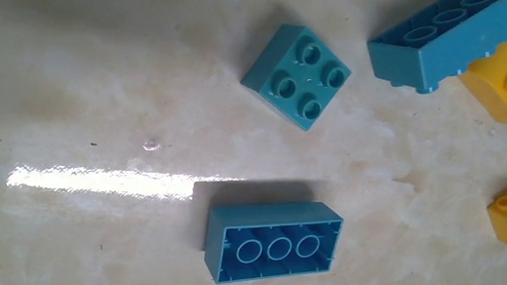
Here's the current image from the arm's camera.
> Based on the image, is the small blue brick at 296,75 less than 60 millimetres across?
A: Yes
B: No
A
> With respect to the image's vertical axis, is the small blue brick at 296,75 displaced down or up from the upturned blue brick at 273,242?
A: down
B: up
B
